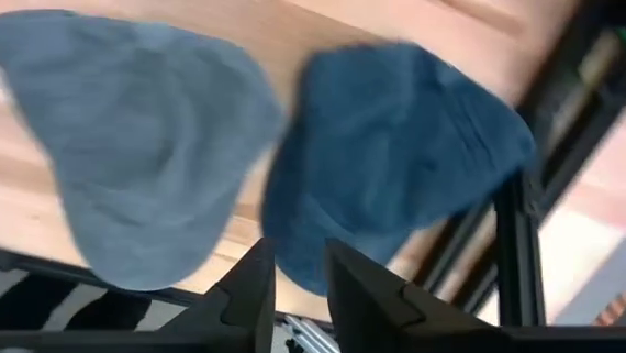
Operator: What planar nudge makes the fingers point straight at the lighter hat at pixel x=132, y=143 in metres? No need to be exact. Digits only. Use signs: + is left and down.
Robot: 0.11, 0.00
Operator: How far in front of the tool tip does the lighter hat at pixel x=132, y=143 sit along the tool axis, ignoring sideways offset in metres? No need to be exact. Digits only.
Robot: 0.16
